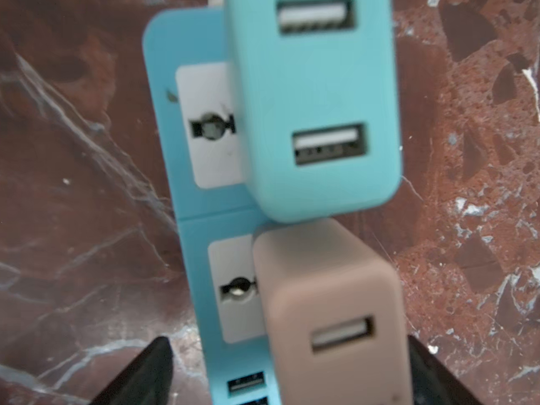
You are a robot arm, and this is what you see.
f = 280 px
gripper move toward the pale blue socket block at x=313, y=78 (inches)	right by 0.2, up by 3.3, back by 0.6
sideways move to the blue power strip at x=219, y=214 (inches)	left by 0.8
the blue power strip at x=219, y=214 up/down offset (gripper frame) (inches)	up by 1.7
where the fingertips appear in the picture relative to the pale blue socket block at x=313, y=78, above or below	below
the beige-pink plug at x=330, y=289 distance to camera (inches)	1.9
